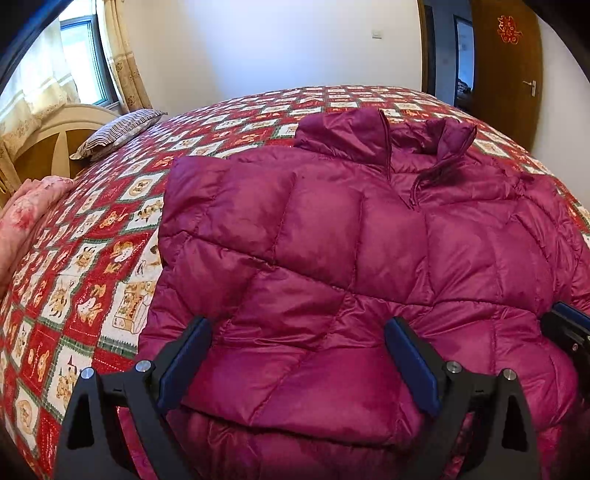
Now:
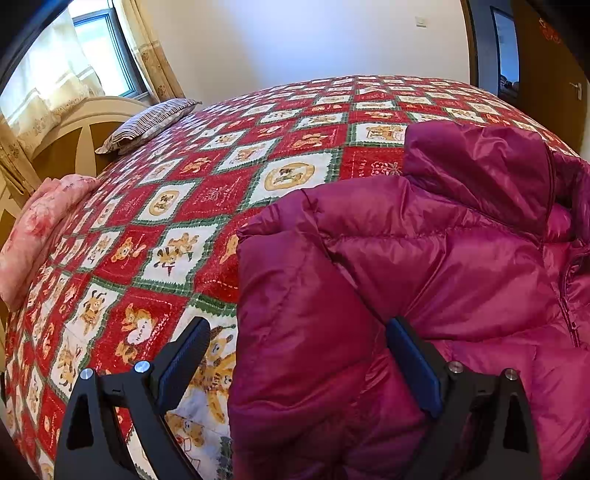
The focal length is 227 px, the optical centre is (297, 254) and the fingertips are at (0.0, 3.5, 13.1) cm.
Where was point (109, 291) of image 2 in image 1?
[99, 244]
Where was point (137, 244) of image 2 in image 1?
[120, 214]
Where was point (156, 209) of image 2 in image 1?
[134, 192]
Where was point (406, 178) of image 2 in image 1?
[292, 147]
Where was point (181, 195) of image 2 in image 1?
[154, 181]
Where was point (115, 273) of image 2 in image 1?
[103, 233]
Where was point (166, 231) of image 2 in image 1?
[143, 202]
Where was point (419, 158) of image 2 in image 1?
[299, 135]
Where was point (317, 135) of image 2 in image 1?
[252, 135]
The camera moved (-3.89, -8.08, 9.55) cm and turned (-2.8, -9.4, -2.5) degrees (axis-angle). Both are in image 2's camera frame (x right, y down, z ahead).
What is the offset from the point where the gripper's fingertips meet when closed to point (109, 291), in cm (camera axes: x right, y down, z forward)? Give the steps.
Match in image 1: (99, 244)
Lens distortion: too large to triangulate
Estimated depth ≈ 18.4 cm
Right of the camera ≈ -20.7 cm
Down from the camera ≈ 4.1 cm
Offset = (right, down, depth) − fingertips = (-20.7, 4.1, 18.4) − (0.0, 3.5, 13.1) = (-20.7, 0.6, 5.3) cm
If I closed now, would that point be between the fingertips? no
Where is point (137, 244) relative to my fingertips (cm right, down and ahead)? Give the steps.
Match in image 1: (120, 214)
Lens distortion: too large to triangulate
Estimated depth ≈ 22.8 cm
Right of the camera ≈ -19.6 cm
Down from the camera ≈ -1.2 cm
Offset = (right, down, depth) − fingertips = (-19.6, -1.2, 22.8) − (0.0, 3.5, 13.1) = (-19.6, -4.7, 9.7) cm
If I closed now, would that point be between the fingertips? no
